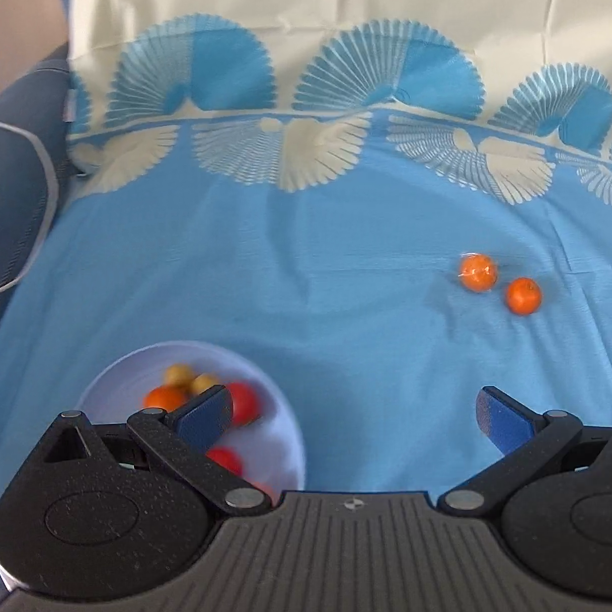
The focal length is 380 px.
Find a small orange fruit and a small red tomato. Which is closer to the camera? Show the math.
Small orange fruit: at (522, 297), depth ≈ 33.9 cm
Small red tomato: at (245, 399), depth ≈ 26.2 cm
Depths: 26.2 < 33.9
Closer: small red tomato
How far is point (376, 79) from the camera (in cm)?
45.7
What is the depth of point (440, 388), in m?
0.30
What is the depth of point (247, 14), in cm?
37.0
